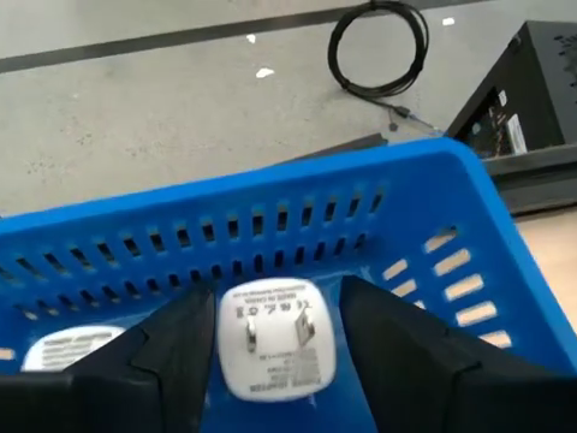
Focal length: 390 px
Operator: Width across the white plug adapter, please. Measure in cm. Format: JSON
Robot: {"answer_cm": 3.0}
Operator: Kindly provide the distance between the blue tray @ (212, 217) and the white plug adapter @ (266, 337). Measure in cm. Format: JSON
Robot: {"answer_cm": 3.4}
